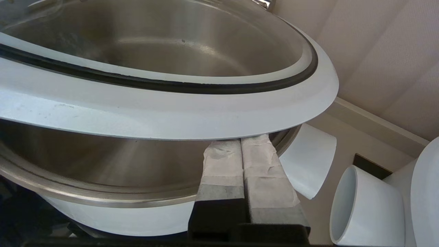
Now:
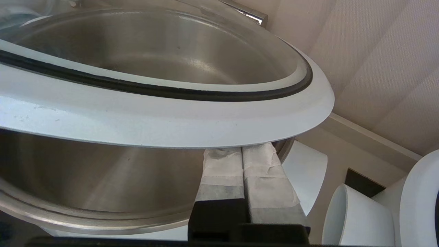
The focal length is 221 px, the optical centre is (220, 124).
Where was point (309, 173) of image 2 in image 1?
[319, 154]
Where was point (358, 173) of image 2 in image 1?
[366, 159]
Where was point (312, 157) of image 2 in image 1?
[321, 139]
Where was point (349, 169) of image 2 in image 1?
[356, 154]
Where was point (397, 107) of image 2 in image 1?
[407, 91]
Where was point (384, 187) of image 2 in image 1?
[391, 172]
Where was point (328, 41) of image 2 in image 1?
[337, 23]
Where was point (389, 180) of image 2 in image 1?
[396, 165]
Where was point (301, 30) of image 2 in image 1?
[310, 11]
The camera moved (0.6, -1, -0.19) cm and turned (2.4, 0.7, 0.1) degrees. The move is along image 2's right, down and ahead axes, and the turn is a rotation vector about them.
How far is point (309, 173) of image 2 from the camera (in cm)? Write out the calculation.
In image 1: (319, 154)
Lens distortion: small
Without the rotation = (319, 154) rotated by (-2.4, -0.7, -0.1) degrees = (316, 163)
Shift in y = 163 - 173 = -10 px
Pixels from centre = 163 - 124 = 39 px
Depth = (focal length * move down - pixels from centre * move ahead) / shift = (221 * (-1) - 39 * (-0.19)) / (-10) = (-221 - (-7.41)) / (-10) = -213.59 / (-10) = 21.4 cm
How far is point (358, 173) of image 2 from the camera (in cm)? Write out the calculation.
In image 1: (366, 159)
Lens distortion: small
Without the rotation = (366, 159) rotated by (-2.4, -0.7, -0.1) degrees = (363, 168)
Shift in x = 363 - 358 = 5 px, too small to triangulate
Depth ~ 35.2 cm
